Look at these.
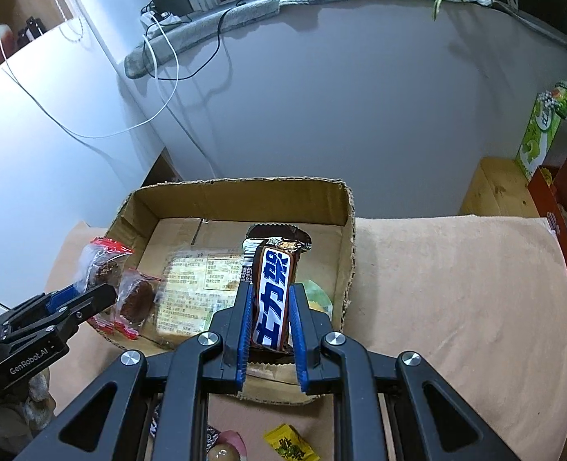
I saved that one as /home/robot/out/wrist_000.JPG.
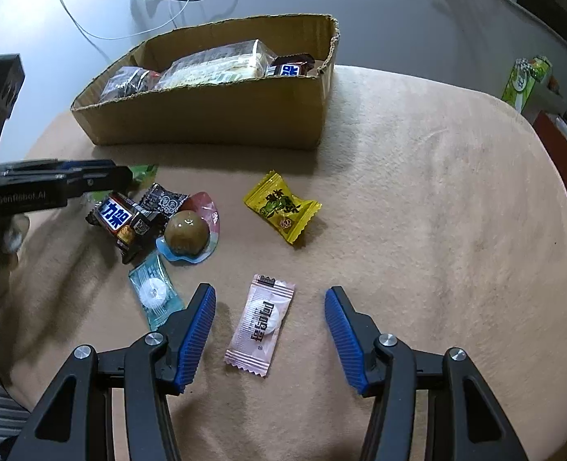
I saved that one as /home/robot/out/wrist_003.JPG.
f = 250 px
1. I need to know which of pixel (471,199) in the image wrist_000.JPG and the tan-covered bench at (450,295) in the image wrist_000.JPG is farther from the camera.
pixel (471,199) in the image wrist_000.JPG
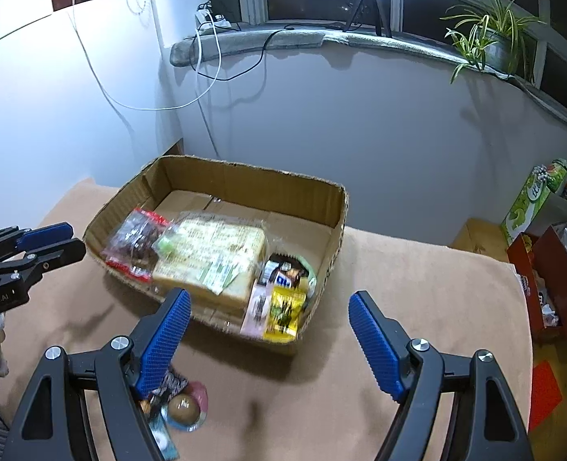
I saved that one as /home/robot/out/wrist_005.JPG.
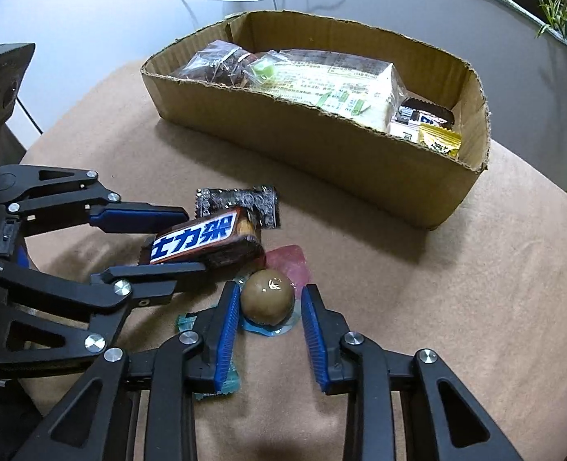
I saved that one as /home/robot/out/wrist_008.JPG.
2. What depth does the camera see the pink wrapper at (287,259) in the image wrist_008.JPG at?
13.7cm
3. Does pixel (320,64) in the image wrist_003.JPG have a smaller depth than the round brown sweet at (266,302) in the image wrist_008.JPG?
no
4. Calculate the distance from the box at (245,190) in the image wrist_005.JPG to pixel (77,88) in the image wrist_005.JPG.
46.5cm
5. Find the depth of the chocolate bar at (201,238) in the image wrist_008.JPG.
12.3cm
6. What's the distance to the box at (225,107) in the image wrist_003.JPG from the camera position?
14.8cm
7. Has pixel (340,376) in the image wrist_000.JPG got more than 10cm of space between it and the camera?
no
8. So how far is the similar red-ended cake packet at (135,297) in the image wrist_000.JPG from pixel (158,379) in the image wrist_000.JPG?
18.6cm
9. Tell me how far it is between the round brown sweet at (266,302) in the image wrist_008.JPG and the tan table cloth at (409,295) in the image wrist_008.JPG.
7.9cm
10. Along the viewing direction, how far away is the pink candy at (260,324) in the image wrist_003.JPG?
11.8cm
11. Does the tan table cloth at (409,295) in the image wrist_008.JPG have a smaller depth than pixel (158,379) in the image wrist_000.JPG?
no
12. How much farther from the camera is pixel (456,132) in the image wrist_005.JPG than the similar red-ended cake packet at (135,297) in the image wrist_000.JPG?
27.1cm
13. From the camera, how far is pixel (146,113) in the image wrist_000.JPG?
59.5cm
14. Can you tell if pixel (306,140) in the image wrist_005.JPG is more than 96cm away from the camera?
no
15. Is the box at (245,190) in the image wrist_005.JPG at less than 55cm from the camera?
yes
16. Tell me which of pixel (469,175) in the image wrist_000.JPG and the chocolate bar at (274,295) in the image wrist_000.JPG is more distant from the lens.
pixel (469,175) in the image wrist_000.JPG
